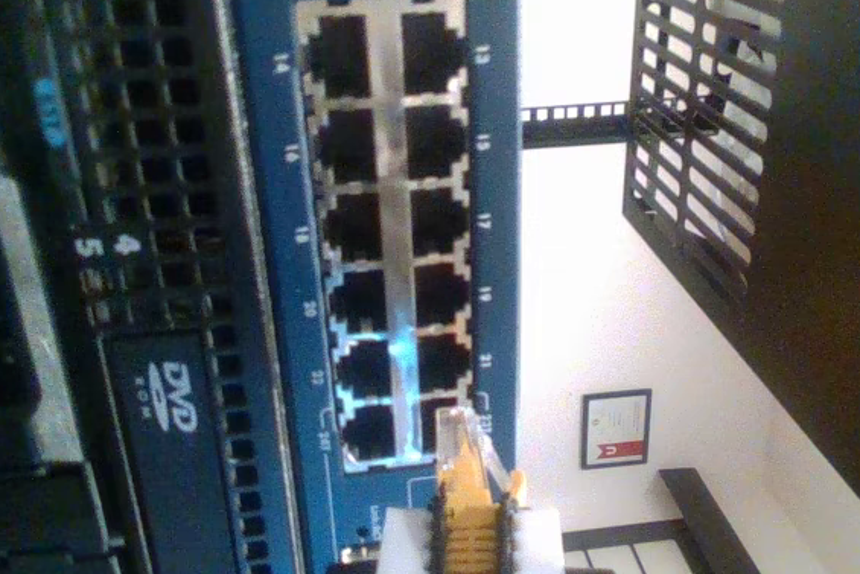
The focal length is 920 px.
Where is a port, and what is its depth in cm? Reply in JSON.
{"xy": [433, 47], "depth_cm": 14.3}
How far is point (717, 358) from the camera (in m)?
4.143
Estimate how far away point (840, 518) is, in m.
3.912
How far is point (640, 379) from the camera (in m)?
4.147
